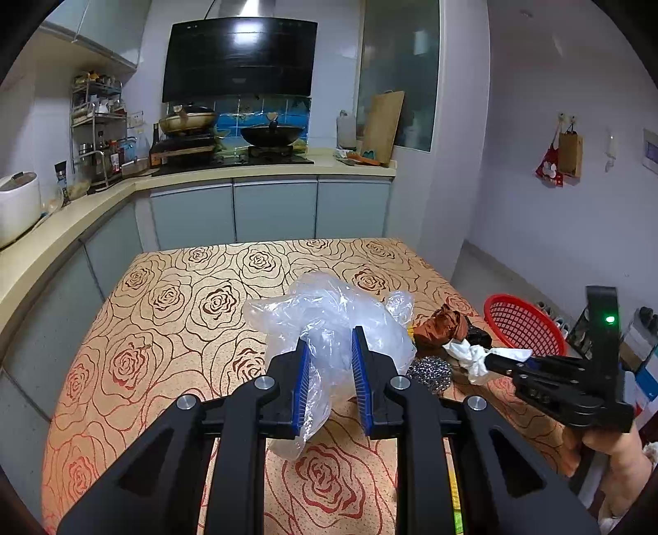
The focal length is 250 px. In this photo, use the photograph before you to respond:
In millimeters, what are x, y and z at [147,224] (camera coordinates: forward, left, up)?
(853, 763, 208)

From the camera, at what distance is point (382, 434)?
62mm

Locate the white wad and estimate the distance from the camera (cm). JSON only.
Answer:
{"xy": [469, 356], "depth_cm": 23.6}

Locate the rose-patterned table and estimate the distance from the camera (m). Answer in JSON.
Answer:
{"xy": [185, 313], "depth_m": 0.335}

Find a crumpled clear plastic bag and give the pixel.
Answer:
[329, 305]

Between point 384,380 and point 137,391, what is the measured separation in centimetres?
28.9

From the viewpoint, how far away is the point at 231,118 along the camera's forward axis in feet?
3.934

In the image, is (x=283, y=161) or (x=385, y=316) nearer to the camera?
(x=385, y=316)

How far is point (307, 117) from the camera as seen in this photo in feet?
4.435

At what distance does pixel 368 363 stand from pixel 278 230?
1059mm

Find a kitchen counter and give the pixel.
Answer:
[82,214]

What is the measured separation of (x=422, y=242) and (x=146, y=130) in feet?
5.319

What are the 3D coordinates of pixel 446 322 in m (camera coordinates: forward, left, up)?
(0.254, -0.129, -0.053)

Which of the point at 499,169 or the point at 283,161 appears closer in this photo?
the point at 283,161

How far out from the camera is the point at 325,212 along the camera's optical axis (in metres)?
1.132

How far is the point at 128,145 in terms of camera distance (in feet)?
3.013

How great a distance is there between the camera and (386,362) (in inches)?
3.52

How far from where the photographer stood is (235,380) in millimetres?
253

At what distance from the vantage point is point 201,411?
6.2cm

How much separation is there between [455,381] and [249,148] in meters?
1.282

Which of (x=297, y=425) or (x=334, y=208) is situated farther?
(x=334, y=208)
